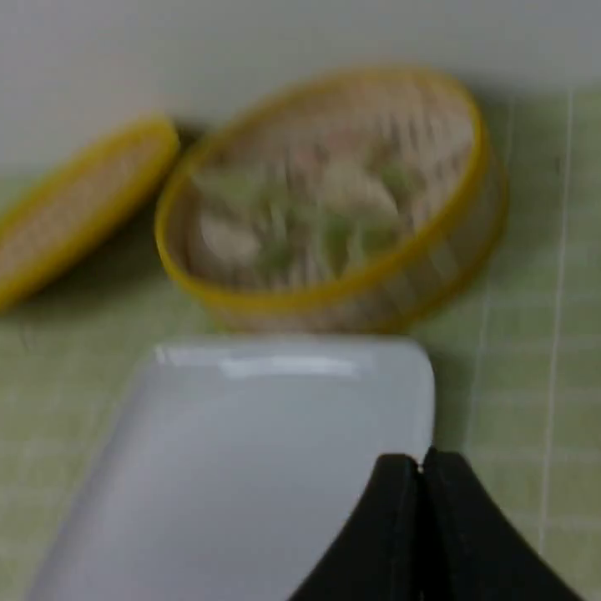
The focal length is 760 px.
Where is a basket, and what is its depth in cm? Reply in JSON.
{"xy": [409, 105], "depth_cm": 62.3}
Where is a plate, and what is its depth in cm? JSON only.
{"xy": [261, 420], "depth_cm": 50.8}
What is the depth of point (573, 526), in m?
0.397
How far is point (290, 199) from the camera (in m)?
0.584
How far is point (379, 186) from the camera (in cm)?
54.6
